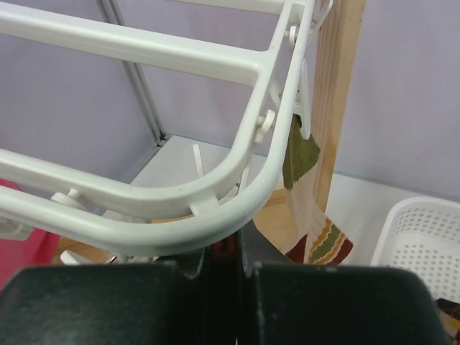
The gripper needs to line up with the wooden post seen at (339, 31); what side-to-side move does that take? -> 0.098 m to the right
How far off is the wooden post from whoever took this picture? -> 0.237 m
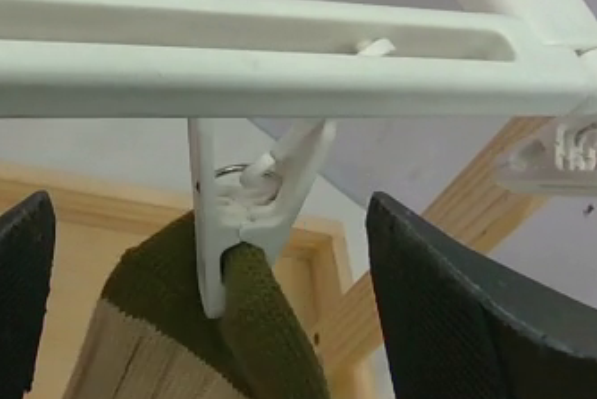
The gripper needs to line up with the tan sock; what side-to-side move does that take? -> 0.006 m to the left
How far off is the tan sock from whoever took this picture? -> 0.147 m
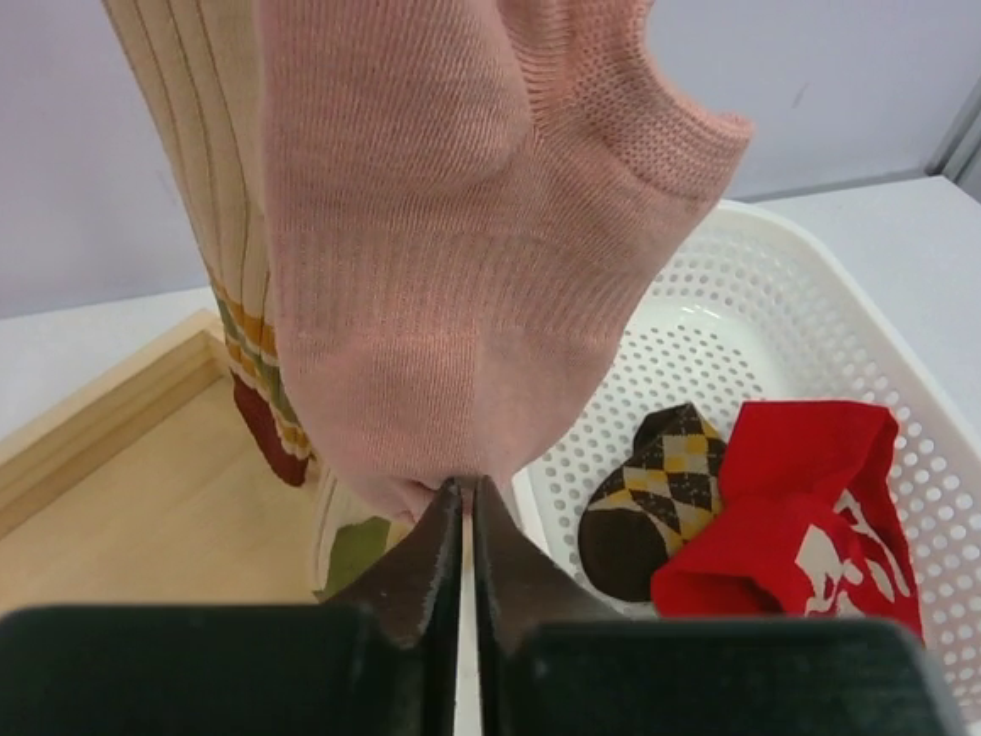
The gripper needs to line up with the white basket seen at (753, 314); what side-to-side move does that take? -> 0.210 m to the right
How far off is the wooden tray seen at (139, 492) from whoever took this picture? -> 0.399 m
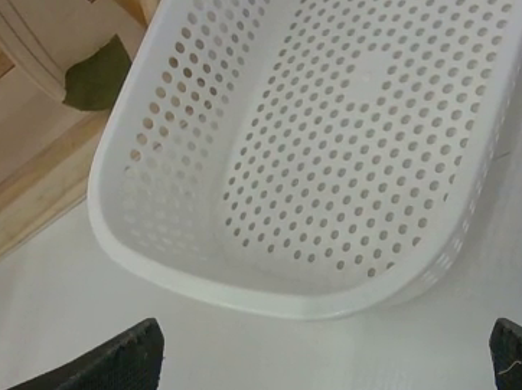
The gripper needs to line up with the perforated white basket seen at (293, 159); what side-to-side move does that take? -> 0.022 m to the left
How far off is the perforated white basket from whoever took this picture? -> 0.388 m
